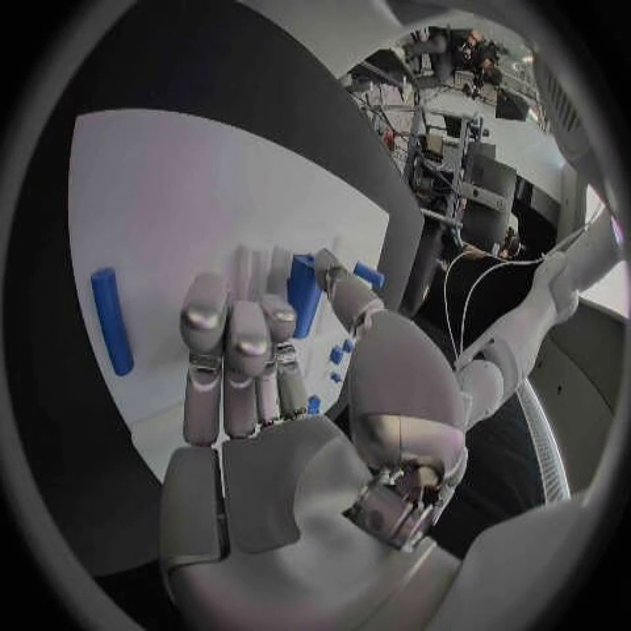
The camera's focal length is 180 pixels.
Input: If I'm looking through this camera, how far away is the point at (283,213)?
Output: approx. 12.9 cm
Input: How far does the camera sit from the point at (218,230)?
Output: approx. 10.0 cm
Input: Do you think the point at (434,316) or the point at (335,182) is closer to the camera?
Output: the point at (335,182)
Input: Could you estimate how far the point at (229,150) is from the camera?
Output: approx. 8.3 cm
Input: What's the depth to the point at (362,179)?
Output: approx. 18.8 cm
Input: Work out how far the point at (292,178) is from the camera's viewpoint.
Output: approx. 12.2 cm
